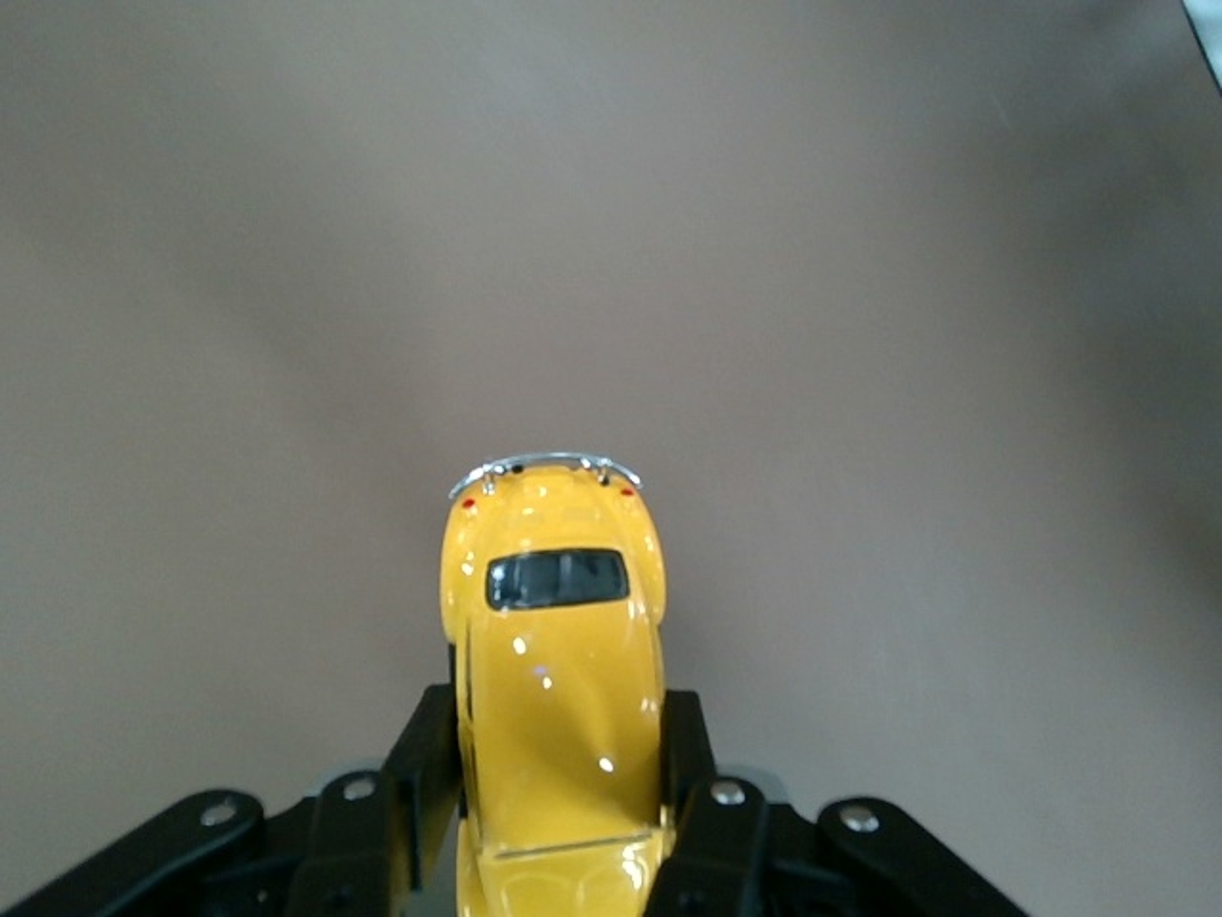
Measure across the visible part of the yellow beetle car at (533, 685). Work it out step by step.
Actual span ~ 4.0 cm
Opposite edges: (457, 687), (663, 683)
Span in the image = sqrt((663 - 457)**2 + (687 - 683)**2) = 206 px
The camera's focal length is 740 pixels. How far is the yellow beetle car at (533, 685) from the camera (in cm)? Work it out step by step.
Distance from the camera = focal length * actual span / span in the image = 740 * 4.0 / 206 = 14.4 cm
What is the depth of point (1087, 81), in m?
0.315
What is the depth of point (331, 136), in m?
0.302
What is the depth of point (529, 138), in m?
0.306
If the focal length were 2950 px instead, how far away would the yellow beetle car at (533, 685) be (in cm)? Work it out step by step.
Distance from the camera = focal length * actual span / span in the image = 2950 * 4.0 / 206 = 57.3 cm
